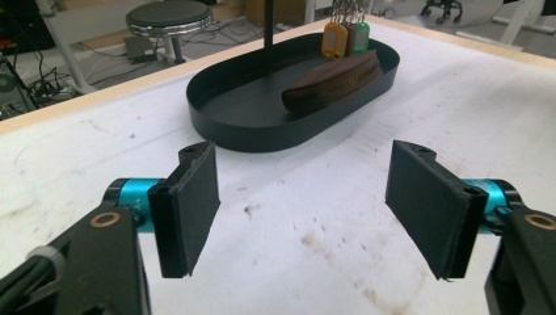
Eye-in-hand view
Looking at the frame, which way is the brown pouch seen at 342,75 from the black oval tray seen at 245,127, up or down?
up
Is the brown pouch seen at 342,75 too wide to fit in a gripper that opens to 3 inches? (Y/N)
N
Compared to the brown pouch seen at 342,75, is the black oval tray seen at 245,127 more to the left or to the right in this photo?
left
